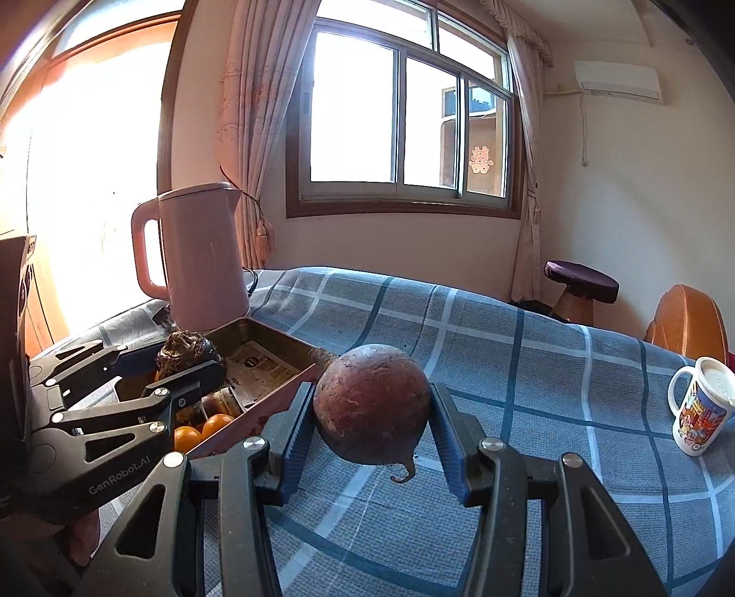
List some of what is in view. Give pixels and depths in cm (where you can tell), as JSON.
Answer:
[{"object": "stem", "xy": [323, 357]}, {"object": "tin", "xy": [275, 340], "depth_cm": 32.4}, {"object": "printed white mug", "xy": [700, 404]}]

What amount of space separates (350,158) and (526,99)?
1.57 m

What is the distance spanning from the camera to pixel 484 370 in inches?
12.97

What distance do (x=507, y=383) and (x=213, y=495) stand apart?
0.33 meters

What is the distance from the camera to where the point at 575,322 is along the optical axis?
1.61 meters

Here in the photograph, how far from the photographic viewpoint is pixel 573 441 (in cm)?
21.1

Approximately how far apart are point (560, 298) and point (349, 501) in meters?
2.11

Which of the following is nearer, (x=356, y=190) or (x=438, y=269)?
(x=356, y=190)

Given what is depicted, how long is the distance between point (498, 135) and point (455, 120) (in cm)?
54.1

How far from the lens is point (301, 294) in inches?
18.69

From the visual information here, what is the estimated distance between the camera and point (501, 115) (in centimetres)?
164.9

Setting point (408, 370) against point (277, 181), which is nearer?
point (408, 370)

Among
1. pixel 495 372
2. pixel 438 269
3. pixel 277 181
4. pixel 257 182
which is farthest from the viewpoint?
pixel 438 269

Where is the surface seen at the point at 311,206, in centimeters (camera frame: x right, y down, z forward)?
(-25.9, -48.1, 115.2)

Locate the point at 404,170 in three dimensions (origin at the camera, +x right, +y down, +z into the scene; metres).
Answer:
(0.185, -0.802, 1.394)

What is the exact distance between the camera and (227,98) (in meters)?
0.71

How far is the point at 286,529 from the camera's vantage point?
0.495 feet

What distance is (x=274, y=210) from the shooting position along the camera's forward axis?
106.8cm
